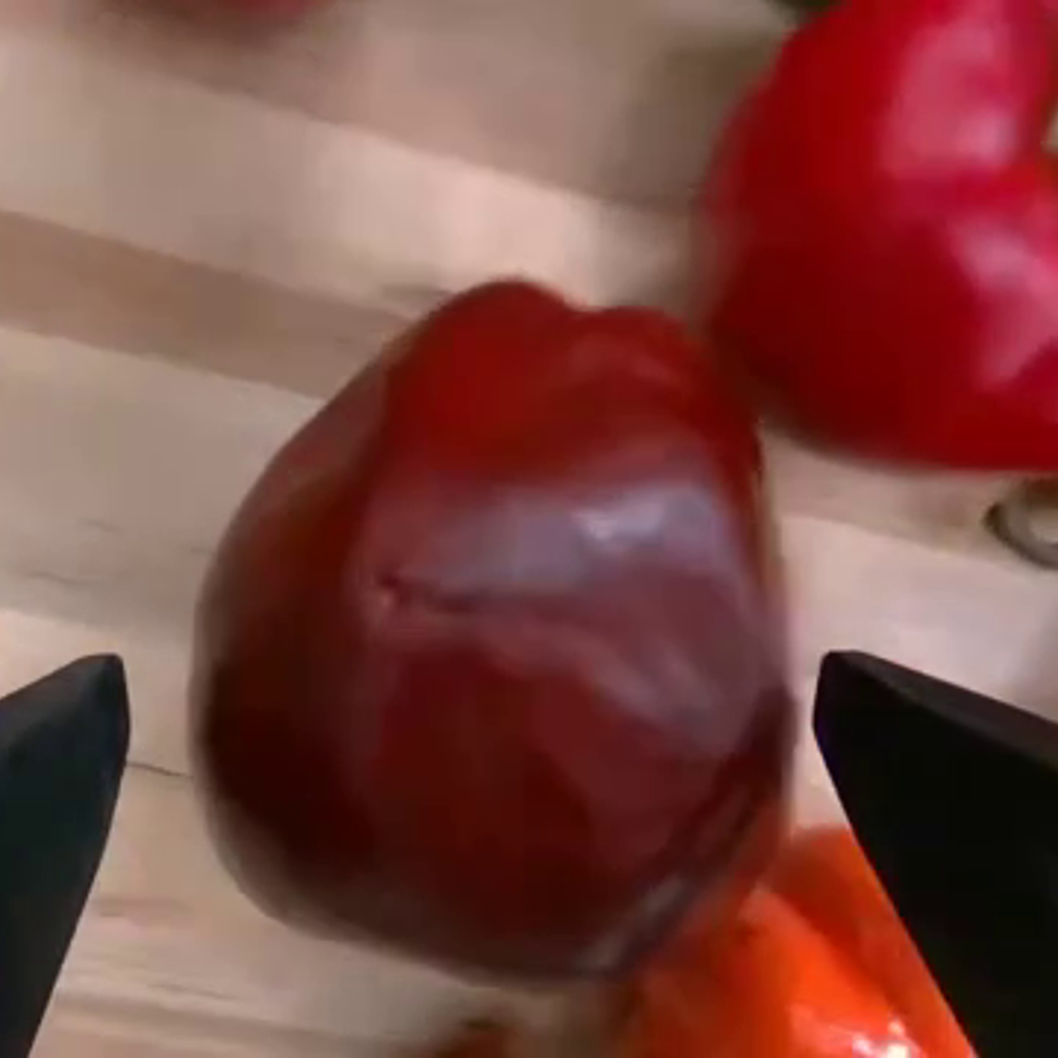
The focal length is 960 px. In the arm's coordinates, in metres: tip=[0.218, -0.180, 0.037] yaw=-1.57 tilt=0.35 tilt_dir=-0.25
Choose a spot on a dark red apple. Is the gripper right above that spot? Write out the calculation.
Dark red apple: at (492, 636)
Going straight down, the gripper lands at: (493, 693)
Gap right in the picture ≈ -0.004 m
Gap up in the picture ≈ 0.009 m
Picture right, in the arm's axes = (cos(yaw), sin(yaw)) = (cos(-1.57), sin(-1.57)) = (0.001, -1.000)
Picture up, in the arm's axes = (-sin(yaw), cos(yaw)) = (1.000, 0.001)
Move = gap right × picture right + gap up × picture up = -0.004 × (0.001, -1.000) + 0.009 × (1.000, 0.001) = (0.009, 0.004) m
Goal = tip + move = (0.218, -0.180) + (0.009, 0.004) = (0.227, -0.176) m
Length of the move = √(0.009² + 0.004²) = 0.010 m
Lined up (within 0.02 m)? 0.010 < 0.02, so yes
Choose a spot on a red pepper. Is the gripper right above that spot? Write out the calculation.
Red pepper: at (927, 218)
Going straight down, the gripper lands at: (493, 693)
Gap right in the picture ≈ 0.053 m
Gap up in the picture ≈ 0.056 m
Picture right, in the arm's axes = (cos(yaw), sin(yaw)) = (cos(-1.57), sin(-1.57)) = (0.001, -1.000)
Picture up, in the arm's axes = (-sin(yaw), cos(yaw)) = (1.000, 0.001)
Move = gap right × picture right + gap up × picture up = 0.053 × (0.001, -1.000) + 0.056 × (1.000, 0.001) = (0.056, -0.053) m
Goal = tip + move = (0.218, -0.180) + (0.056, -0.053) = (0.274, -0.233) m
Length of the move = √(0.056² + (-0.053)²) = 0.077 m
Lined up (within 0.02 m)? 0.077 ≥ 0.02, so no
